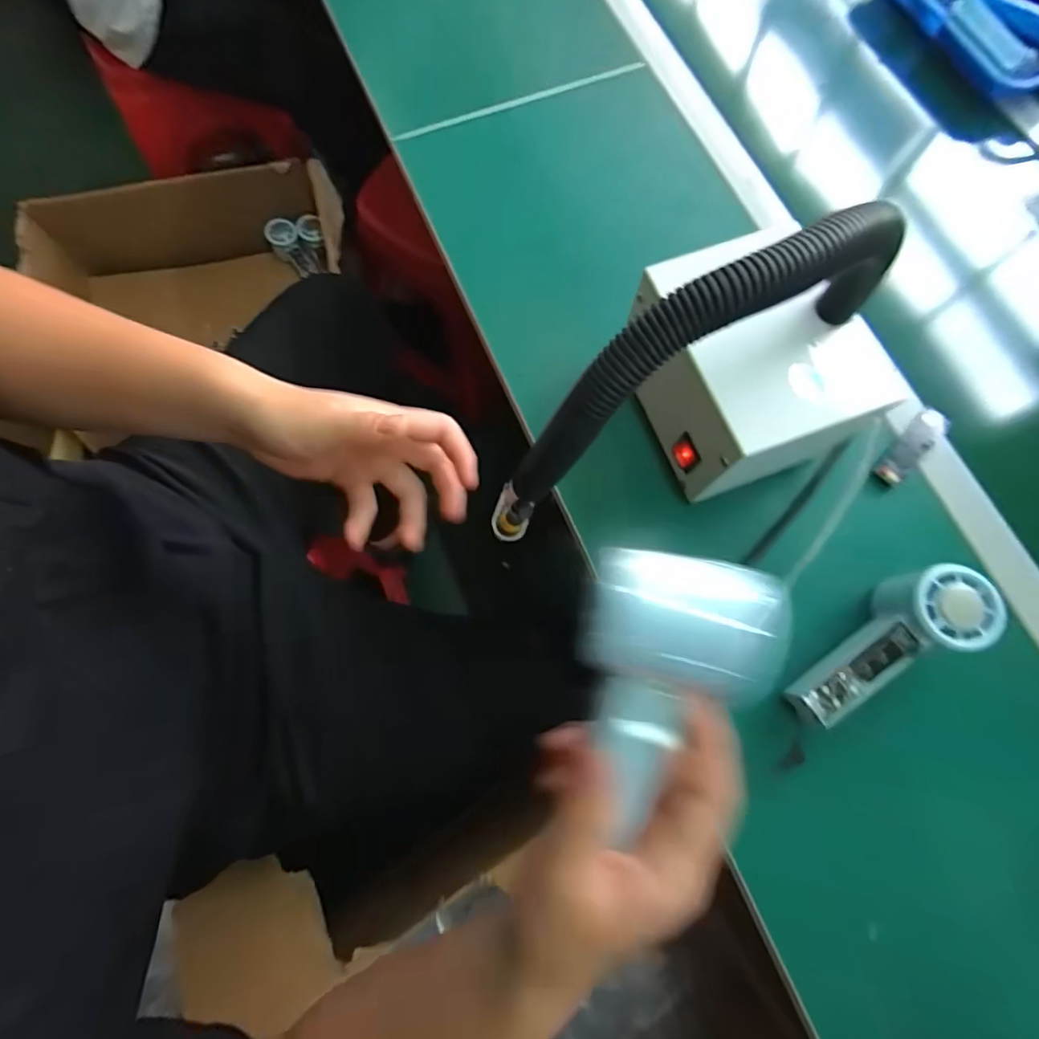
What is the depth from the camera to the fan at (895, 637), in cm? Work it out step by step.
Opposite edges: (783, 697), (997, 589)
Physical span parallel to the image plane ≈ 17.6 cm
Apparent span = √((997 - 783)² + (697 - 589)²) = 240 px
Focal length ≈ 510 px
Depth = focal length × physical span / apparent span = 510 × 17.6 / 240 = 37.4 cm
